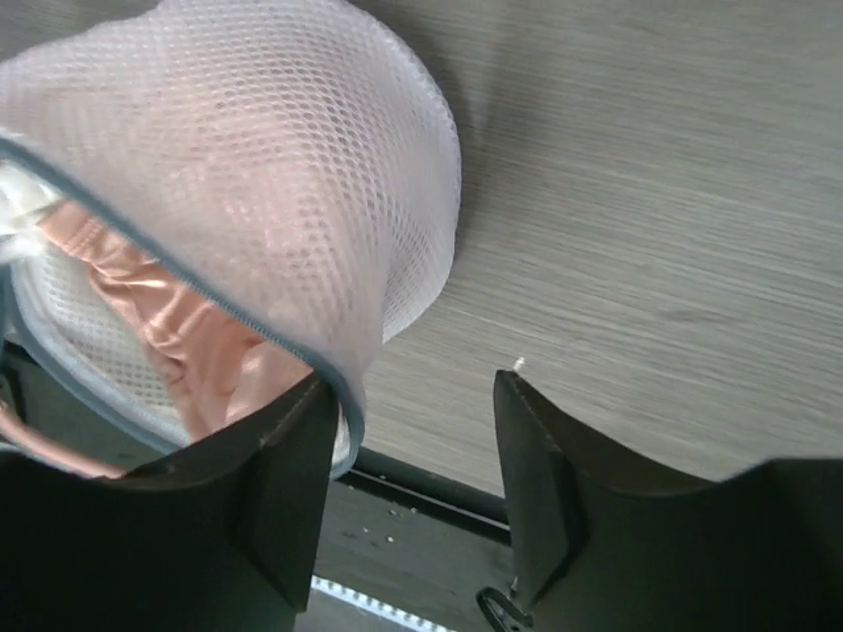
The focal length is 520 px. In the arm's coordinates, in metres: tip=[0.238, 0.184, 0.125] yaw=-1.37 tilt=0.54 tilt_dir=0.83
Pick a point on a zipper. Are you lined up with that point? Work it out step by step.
Zipper: pixel (13, 152)
Going straight down, the gripper lands at: (498, 255)
Error right in the image ≈ -0.083 m
Error up in the image ≈ 0.063 m
Image right, in the arm's axes = (cos(yaw), sin(yaw)) = (cos(-1.37), sin(-1.37)) = (0.199, -0.980)
Image up, in the arm's axes = (-sin(yaw), cos(yaw)) = (0.980, 0.199)
Move = error right * image right + error up * image up = -0.083 * (0.199, -0.980) + 0.063 * (0.980, 0.199) = (0.045, 0.094) m
Target = tip + move = (0.238, 0.184) + (0.045, 0.094) = (0.283, 0.278) m
Length of the move = sqrt(0.045^2 + 0.094^2) = 0.104 m
Lined up (within 0.02 m)? 0.104 >= 0.02, so no
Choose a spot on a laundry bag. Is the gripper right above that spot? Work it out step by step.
Laundry bag: pixel (229, 171)
Going straight down, the gripper lands at: (498, 255)
Error right in the image ≈ -0.053 m
Error up in the image ≈ 0.055 m
Image right, in the arm's axes = (cos(yaw), sin(yaw)) = (cos(-1.37), sin(-1.37)) = (0.199, -0.980)
Image up, in the arm's axes = (-sin(yaw), cos(yaw)) = (0.980, 0.199)
Move = error right * image right + error up * image up = -0.053 * (0.199, -0.980) + 0.055 * (0.980, 0.199) = (0.043, 0.063) m
Target = tip + move = (0.238, 0.184) + (0.043, 0.063) = (0.281, 0.247) m
Length of the move = sqrt(0.043^2 + 0.063^2) = 0.076 m
Lined up (within 0.02 m)? 0.076 >= 0.02, so no
